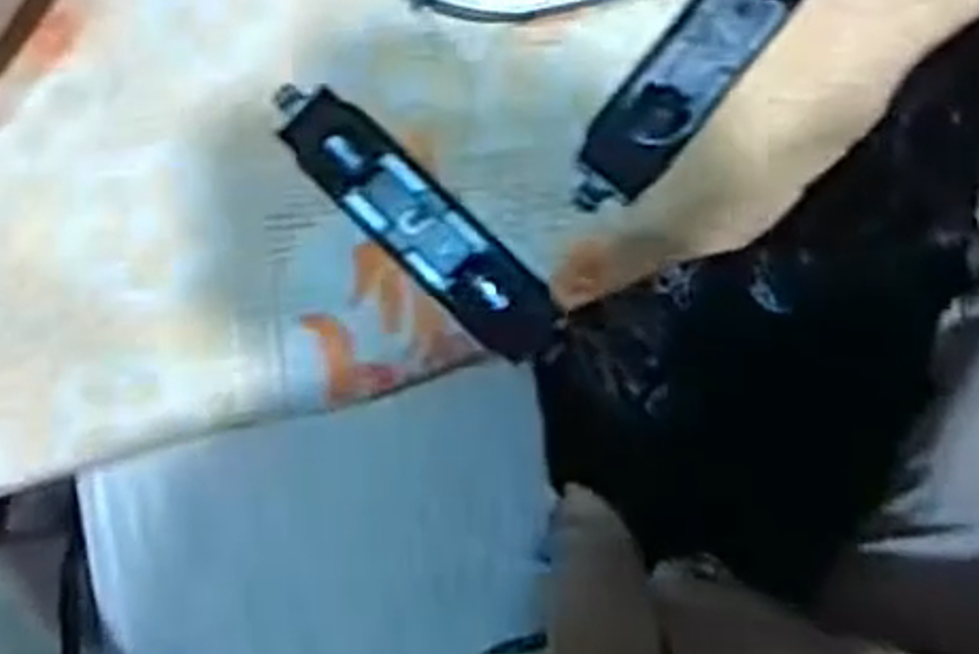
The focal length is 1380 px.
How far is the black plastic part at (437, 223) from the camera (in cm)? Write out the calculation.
Opposite edges: (280, 92), (547, 348)
Physical span ≈ 8.0 cm
Span in the image = √((547 − 280)² + (348 − 92)²) = 370 px
Distance from the camera = focal length × physical span / span in the image = 1380 × 8.0 / 370 = 29.8 cm
